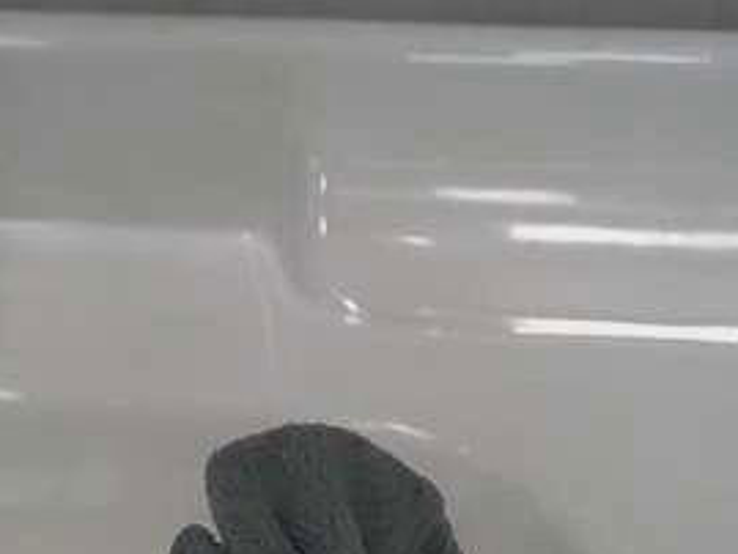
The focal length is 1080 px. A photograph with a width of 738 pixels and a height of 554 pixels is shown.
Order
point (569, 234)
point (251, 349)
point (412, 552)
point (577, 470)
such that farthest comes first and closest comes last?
point (569, 234)
point (251, 349)
point (577, 470)
point (412, 552)

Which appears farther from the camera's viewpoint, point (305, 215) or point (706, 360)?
point (305, 215)

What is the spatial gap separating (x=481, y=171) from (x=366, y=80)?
1.91 inches

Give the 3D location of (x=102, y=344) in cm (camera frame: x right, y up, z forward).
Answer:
(-8.3, -2.1, 32.9)

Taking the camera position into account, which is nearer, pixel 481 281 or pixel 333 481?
pixel 333 481

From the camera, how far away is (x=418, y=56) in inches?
14.48

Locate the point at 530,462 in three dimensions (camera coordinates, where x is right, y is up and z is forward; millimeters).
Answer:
(45, -52, 303)

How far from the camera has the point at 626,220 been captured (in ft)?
1.197

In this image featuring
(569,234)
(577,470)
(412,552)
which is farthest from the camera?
(569,234)

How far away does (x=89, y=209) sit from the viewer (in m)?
0.374

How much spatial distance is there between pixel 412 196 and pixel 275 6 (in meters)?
0.081

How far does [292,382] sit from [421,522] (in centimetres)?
11.7

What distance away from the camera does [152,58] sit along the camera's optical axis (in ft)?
1.179

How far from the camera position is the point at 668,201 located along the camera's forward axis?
368 mm

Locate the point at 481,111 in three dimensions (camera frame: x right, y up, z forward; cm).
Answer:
(3.7, 5.4, 37.0)

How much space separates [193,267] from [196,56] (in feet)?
0.228

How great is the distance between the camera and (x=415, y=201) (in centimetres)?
36.5

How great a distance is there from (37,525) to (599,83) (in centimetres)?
23.2

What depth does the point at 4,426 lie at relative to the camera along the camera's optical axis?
306 millimetres

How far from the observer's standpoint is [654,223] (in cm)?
36.5

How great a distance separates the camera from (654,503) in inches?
11.64

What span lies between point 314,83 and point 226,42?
32mm
